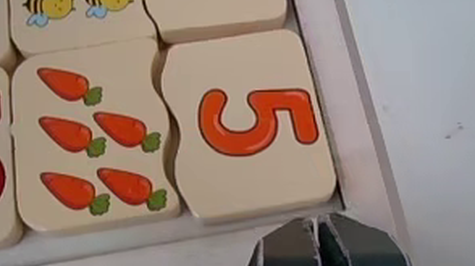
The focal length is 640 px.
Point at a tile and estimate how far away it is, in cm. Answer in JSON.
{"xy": [252, 157], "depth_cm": 11.6}
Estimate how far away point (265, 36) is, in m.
0.125
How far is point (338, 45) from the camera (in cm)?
12.7
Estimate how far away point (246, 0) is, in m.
0.127
